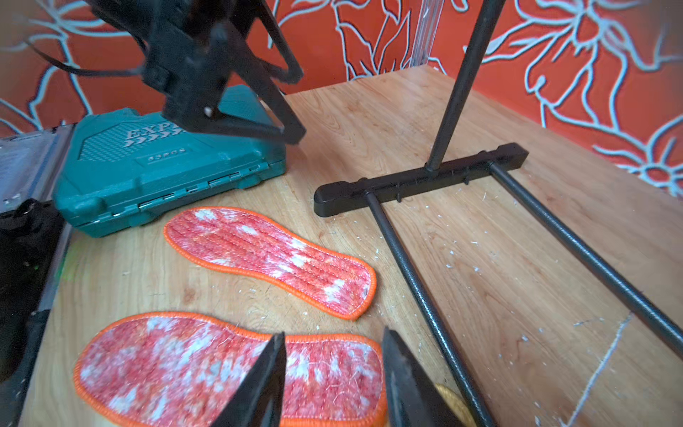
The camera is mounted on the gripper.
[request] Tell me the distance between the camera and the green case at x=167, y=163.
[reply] 27.4 cm
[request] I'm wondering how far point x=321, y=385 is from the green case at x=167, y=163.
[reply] 26.8 cm
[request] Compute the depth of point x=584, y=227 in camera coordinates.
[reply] 28.7 cm
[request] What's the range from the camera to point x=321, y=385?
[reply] 18.4 cm
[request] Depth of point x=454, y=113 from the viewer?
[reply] 25.5 cm
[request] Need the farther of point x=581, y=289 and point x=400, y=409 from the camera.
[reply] Point x=581, y=289
